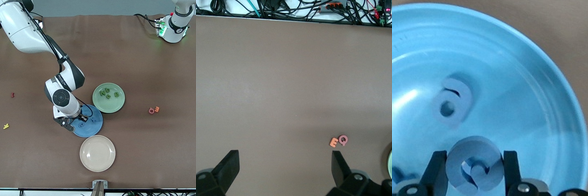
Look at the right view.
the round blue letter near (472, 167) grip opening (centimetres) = 3.0
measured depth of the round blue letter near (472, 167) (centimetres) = 14.1
